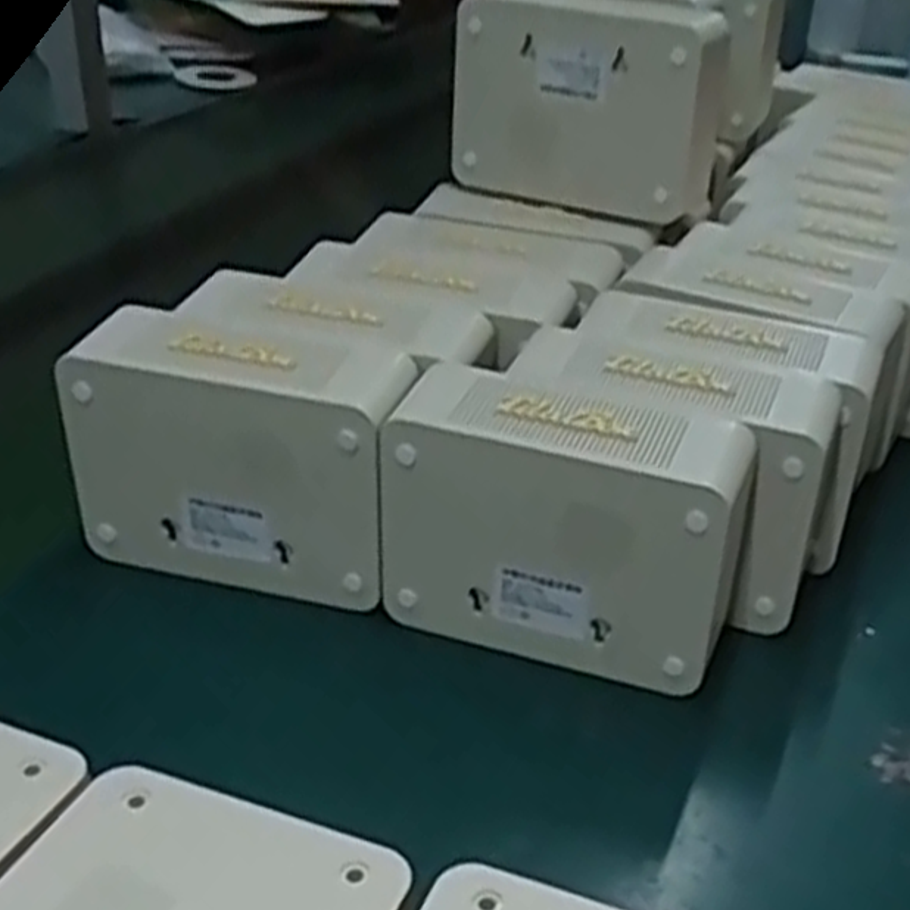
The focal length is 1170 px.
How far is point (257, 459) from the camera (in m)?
0.484
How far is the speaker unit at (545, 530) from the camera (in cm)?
48.5
